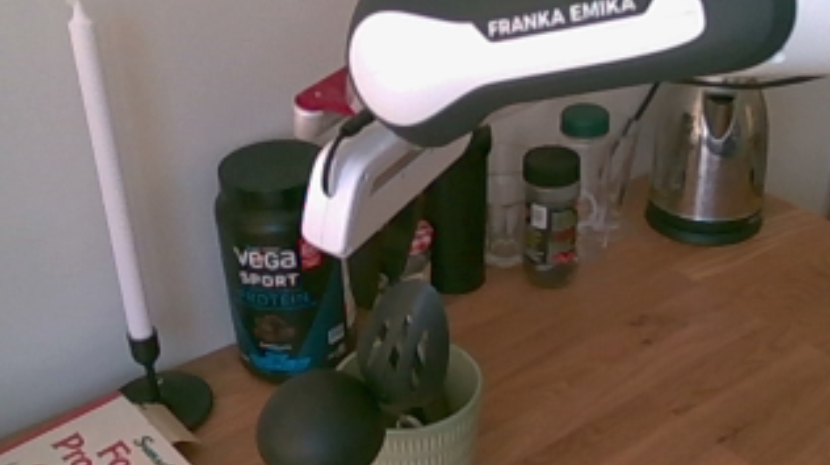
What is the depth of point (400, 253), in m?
0.841
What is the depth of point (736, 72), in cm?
48.7
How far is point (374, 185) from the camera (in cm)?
72.0
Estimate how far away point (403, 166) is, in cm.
74.8
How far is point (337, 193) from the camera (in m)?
0.690
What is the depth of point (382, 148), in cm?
70.2
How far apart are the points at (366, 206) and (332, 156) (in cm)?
5.7
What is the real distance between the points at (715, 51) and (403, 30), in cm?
17.0
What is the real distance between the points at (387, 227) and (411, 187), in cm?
3.6
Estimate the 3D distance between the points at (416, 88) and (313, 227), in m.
0.184
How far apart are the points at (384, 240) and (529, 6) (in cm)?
31.7
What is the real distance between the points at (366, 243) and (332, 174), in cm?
11.4
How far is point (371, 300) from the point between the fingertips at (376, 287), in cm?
2.6
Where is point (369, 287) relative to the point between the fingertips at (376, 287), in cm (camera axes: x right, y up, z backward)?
-0.4, 0.1, 3.3
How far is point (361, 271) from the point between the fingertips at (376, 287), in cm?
4.3
